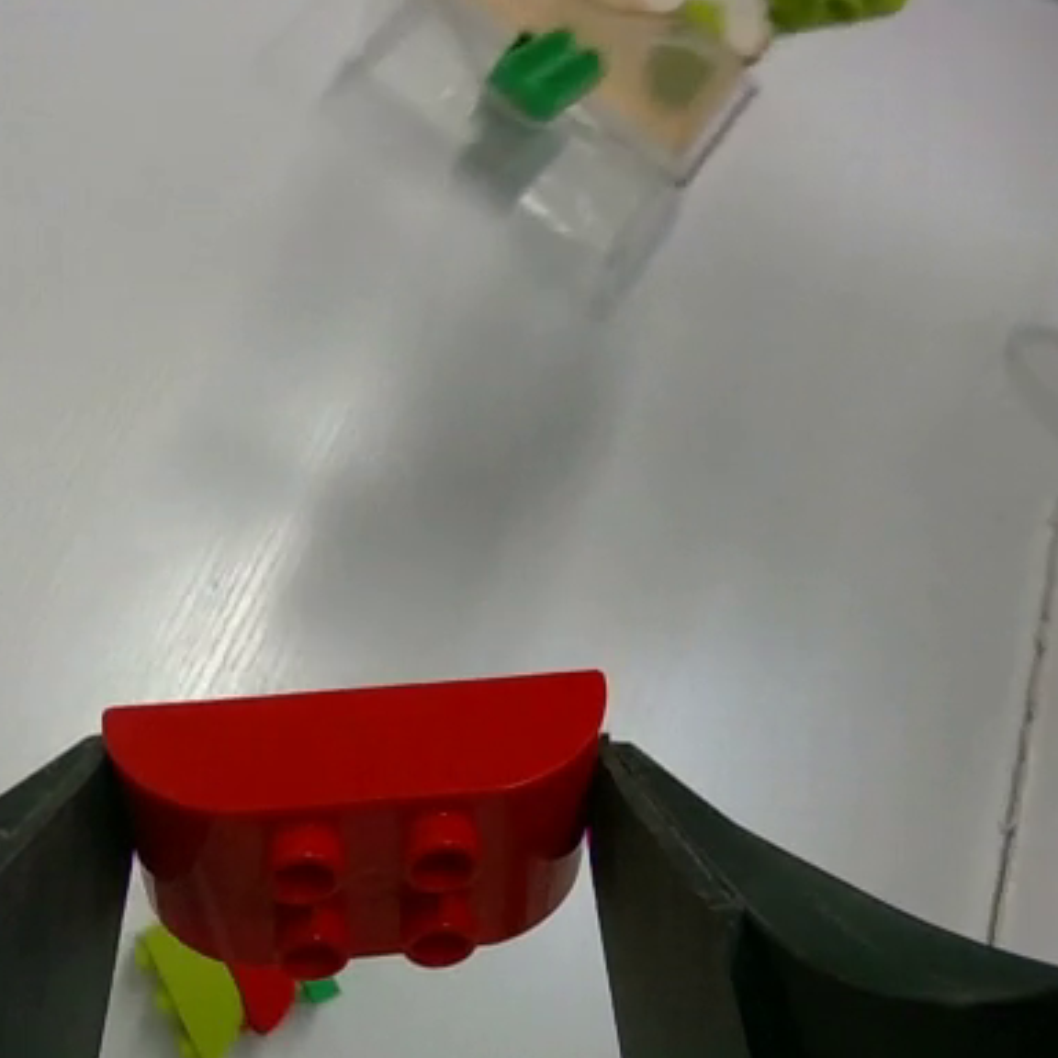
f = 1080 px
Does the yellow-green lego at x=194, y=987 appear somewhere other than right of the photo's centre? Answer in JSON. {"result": "yes"}
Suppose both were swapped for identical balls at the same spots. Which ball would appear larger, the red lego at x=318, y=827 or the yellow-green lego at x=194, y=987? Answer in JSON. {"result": "the red lego"}
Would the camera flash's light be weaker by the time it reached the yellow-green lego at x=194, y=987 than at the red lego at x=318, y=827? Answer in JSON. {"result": "yes"}
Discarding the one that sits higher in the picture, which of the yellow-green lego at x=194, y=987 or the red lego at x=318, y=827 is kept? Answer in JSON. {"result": "the yellow-green lego"}
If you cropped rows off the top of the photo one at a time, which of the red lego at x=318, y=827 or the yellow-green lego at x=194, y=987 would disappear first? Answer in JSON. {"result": "the red lego"}
